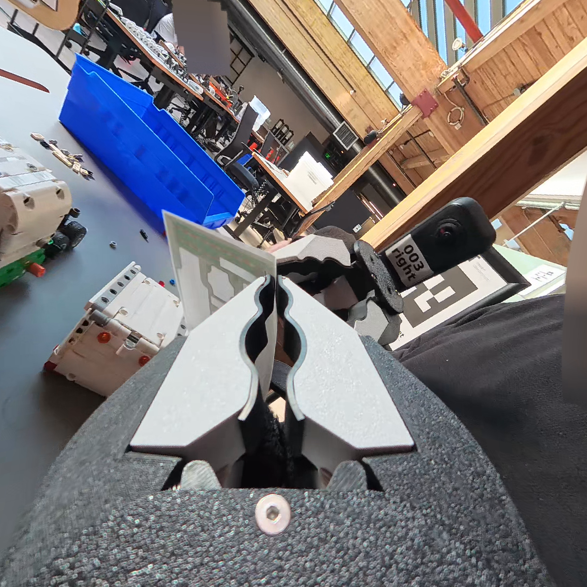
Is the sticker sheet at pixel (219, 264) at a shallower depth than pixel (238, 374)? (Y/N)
N
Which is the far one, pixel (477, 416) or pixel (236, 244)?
Pixel (477, 416)
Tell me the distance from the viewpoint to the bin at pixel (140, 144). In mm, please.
Roughly 469 mm
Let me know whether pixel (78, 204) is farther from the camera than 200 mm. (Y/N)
Y
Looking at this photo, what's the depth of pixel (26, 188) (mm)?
Roughly 182 mm
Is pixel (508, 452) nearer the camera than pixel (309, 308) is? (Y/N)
N
